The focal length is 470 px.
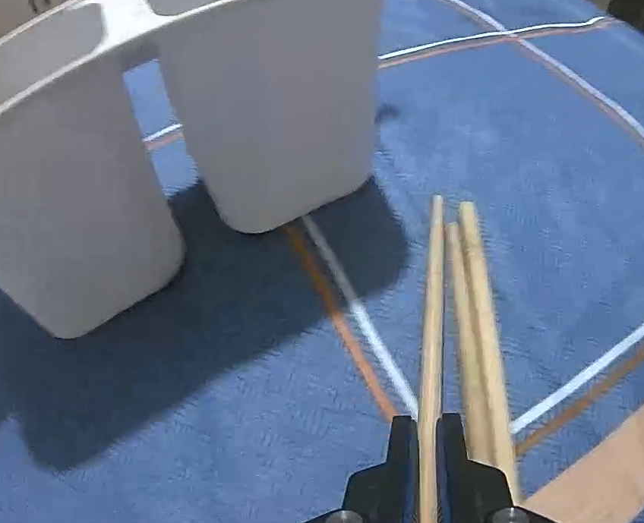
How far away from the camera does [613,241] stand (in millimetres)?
159

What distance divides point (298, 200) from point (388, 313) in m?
0.053

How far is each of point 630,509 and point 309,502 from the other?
0.095m

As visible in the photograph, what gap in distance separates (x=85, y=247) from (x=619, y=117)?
256mm

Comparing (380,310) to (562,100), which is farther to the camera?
(562,100)

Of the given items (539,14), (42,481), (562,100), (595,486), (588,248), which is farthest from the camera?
(539,14)

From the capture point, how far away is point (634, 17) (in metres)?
1.099

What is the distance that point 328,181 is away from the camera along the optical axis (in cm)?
17.0

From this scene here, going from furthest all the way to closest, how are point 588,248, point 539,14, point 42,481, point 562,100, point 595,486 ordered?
point 539,14 > point 562,100 > point 588,248 > point 42,481 > point 595,486

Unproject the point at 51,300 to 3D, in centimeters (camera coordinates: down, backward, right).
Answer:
(1.0, -13.8, -9.2)

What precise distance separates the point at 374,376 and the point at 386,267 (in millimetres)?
41

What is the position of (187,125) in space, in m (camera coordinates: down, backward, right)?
(-0.039, -0.129, -0.040)

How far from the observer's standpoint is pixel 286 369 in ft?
0.470

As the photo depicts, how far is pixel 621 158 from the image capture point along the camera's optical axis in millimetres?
189

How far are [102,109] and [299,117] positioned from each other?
6.1 cm

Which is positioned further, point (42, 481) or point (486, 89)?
point (486, 89)

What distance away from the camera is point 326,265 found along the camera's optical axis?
6.52 inches

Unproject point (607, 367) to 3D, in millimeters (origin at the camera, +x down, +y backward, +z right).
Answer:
(34, -129, 92)

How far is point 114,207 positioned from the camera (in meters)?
0.129

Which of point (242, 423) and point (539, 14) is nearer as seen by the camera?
point (242, 423)

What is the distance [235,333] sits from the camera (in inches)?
6.03

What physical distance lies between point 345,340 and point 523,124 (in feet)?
0.467

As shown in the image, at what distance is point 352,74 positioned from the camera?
0.452 ft
